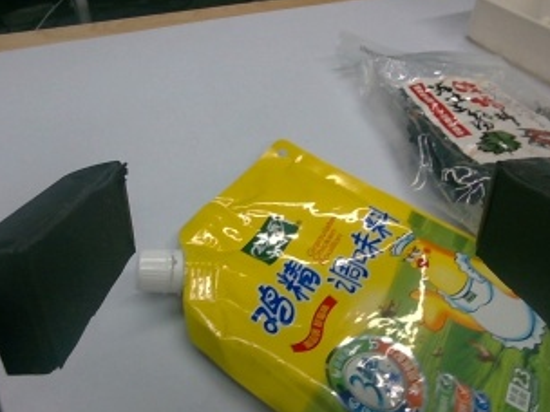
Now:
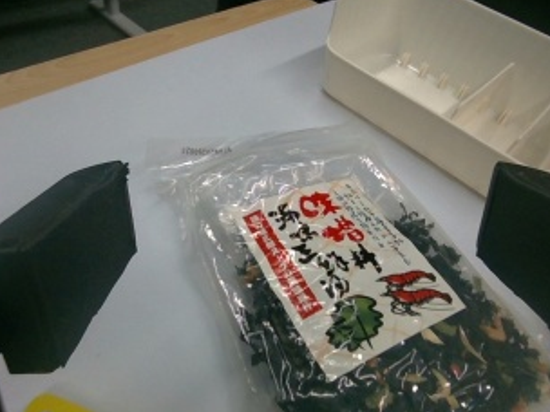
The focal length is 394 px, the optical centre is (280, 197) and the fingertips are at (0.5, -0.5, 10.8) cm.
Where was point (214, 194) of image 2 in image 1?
[387, 71]
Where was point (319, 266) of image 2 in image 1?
[469, 115]
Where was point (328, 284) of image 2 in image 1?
[477, 123]
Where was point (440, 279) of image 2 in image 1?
out of view
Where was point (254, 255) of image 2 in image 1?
[417, 104]
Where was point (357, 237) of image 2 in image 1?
[499, 107]
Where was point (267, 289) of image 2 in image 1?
[428, 121]
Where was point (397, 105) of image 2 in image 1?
[537, 37]
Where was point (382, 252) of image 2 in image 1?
[520, 117]
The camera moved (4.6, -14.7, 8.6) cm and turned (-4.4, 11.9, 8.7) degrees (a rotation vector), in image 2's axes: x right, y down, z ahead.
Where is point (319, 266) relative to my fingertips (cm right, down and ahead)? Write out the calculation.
In image 1: (469, 115)
Lens distortion: small
Corrected for the turn = (469, 115) rotated by (4.4, -11.9, -8.7) degrees = (364, 69)
Parallax in y = 69 − 266 = -197 px
Pixels from centre = 69 − 197 = -128 px
Depth = (focal length × move down − pixels from centre × move ahead) / parallax = (394 × (-14.7) − (-128) × 8.6) / (-197) = (-5791.8 − (-1100.8)) / (-197) = -4691 / (-197) = 23.8 cm
Right of the camera = (x − centre x) × depth / focal length = (319 − 280) × 23.8 / 394 = 2.4 cm
Down from the camera = (y − centre y) × depth / focal length = (266 − 197) × 23.8 / 394 = 4.2 cm
From the fingertips = (right, down, depth) − fingertips = (2.4, 4.2, 23.8) − (0.5, -0.5, 10.8) = (1.9, 4.7, 13.0) cm
If I closed now, would that point be between the fingertips? no
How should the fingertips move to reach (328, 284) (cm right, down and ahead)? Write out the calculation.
In image 1: (477, 123)
Lens distortion: small
Corrected for the turn = (477, 123) rotated by (4.4, -11.9, -8.7) degrees = (372, 76)
Parallax in y = 76 − 284 = -208 px
Pixels from centre = 76 − 197 = -121 px
Depth = (focal length × move down − pixels from centre × move ahead) / parallax = (394 × (-14.7) − (-121) × 8.6) / (-208) = (-5791.8 − (-1040.6)) / (-208) = -4751.2 / (-208) = 22.8 cm
Right of the camera = (x − centre x) × depth / focal length = (328 − 280) × 22.8 / 394 = 2.8 cm
Down from the camera = (y − centre y) × depth / focal length = (284 − 197) × 22.8 / 394 = 5.0 cm
From the fingertips = (right, down, depth) − fingertips = (2.8, 5.0, 22.8) − (0.5, -0.5, 10.8) = (2.3, 5.5, 12.0) cm
If I closed now, would that point be between the fingertips? no
